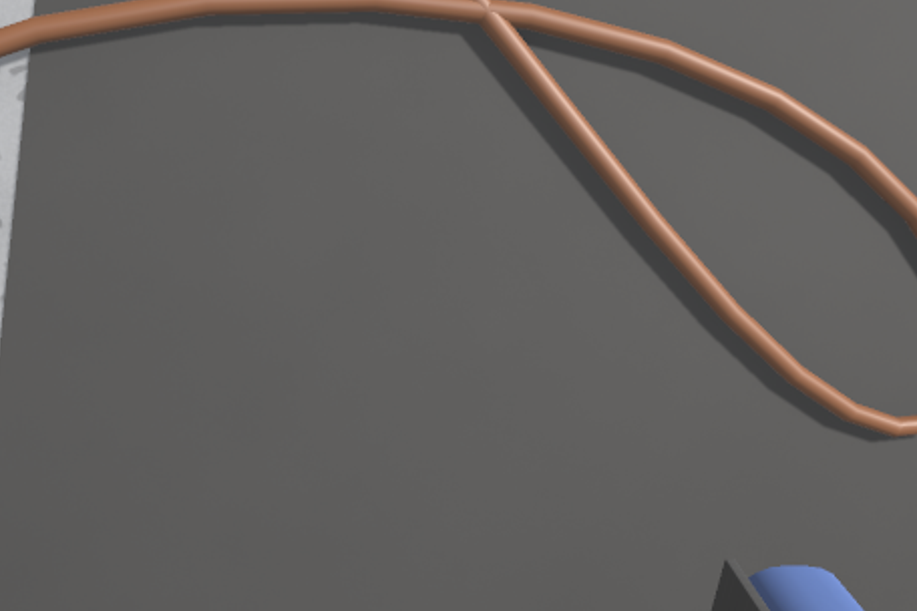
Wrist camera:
How much higher or lower than the tool line is point [258, 250], as seen by the wrist camera, in centimetres?
Answer:
up 1.5cm
In gripper-forward terms, how far away is point [258, 250] from the tips, in centimetres?
Answer:
9.7cm
Determine the left-right offset of point [258, 250] from the fingertips. Use centimetres.
Answer:
left 2.0cm
